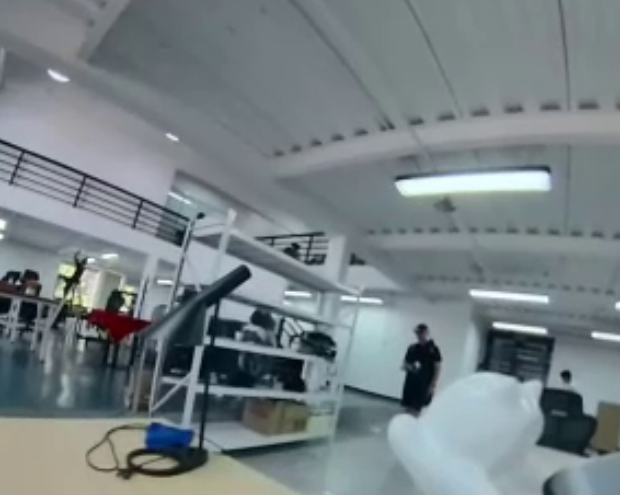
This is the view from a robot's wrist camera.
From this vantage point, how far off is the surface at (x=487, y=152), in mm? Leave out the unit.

2404

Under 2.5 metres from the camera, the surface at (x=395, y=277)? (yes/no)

no

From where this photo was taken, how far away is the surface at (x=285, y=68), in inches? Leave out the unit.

87

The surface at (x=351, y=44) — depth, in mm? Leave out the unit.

1878

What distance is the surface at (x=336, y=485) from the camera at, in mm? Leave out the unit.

2113

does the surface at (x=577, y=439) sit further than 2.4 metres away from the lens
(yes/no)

no

